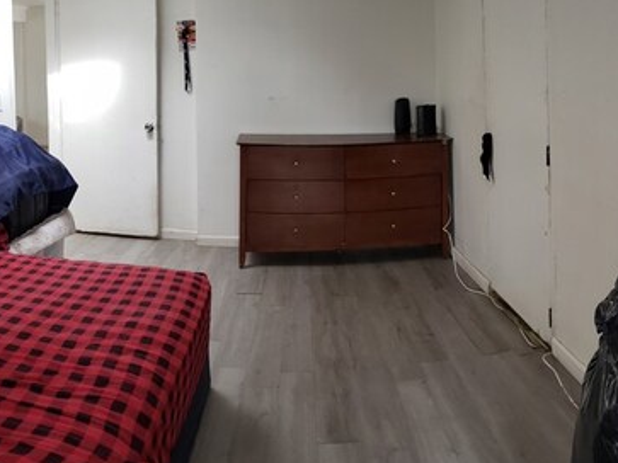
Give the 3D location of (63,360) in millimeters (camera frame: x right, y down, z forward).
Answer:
(-720, 376, 1656)

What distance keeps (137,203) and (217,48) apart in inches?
55.6

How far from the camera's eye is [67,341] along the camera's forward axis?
69.6 inches

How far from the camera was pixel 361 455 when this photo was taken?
2066mm

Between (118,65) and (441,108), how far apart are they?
102 inches

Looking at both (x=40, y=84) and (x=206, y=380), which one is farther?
(x=40, y=84)

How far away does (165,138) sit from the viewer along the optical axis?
469cm

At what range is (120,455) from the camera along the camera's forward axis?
4.31 ft

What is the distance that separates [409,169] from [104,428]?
3205 mm

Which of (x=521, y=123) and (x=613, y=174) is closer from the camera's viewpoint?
(x=613, y=174)

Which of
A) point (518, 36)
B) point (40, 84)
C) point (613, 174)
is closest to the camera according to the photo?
point (613, 174)

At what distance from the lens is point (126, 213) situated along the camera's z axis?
469 cm

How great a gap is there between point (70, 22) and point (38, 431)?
161 inches

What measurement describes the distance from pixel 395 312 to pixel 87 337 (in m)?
1.98

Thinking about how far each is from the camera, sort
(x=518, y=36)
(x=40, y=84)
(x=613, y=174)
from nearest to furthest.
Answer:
(x=613, y=174) → (x=518, y=36) → (x=40, y=84)

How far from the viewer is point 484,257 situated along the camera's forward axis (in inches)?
147

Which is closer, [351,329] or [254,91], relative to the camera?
[351,329]

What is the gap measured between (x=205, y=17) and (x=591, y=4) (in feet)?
9.58

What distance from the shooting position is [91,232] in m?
4.83

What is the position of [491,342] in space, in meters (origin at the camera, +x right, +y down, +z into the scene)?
(0.91, 0.56, 2.95)

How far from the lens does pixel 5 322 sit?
6.18ft

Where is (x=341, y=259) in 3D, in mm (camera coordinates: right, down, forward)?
(240, 209, 4372)

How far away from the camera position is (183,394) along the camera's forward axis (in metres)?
1.85
